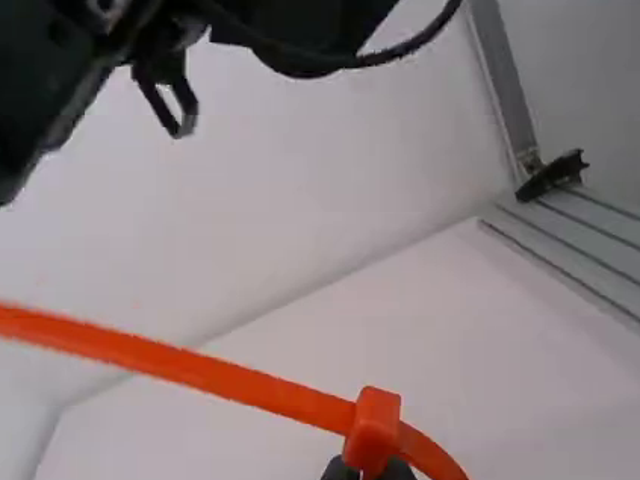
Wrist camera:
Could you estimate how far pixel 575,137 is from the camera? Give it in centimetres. 84.8 centimetres.
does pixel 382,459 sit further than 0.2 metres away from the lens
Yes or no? No.
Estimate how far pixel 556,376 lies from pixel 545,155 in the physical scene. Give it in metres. 0.437 metres.
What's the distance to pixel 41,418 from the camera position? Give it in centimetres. 84.4 centimetres.
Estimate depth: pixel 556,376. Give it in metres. 0.508 metres.
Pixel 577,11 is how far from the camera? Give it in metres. 0.794 metres.
